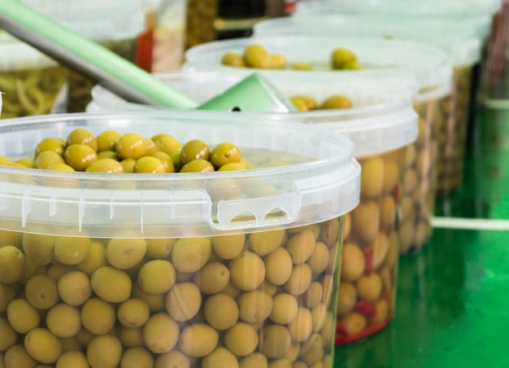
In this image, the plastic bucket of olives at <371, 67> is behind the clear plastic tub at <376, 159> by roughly 27.3 centimeters.
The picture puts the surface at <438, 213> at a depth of 131.0 centimeters.
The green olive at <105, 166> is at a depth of 82.5 centimeters.
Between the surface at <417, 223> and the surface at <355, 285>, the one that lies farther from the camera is the surface at <417, 223>.
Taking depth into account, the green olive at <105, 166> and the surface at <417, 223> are 42.2 centimeters apart.
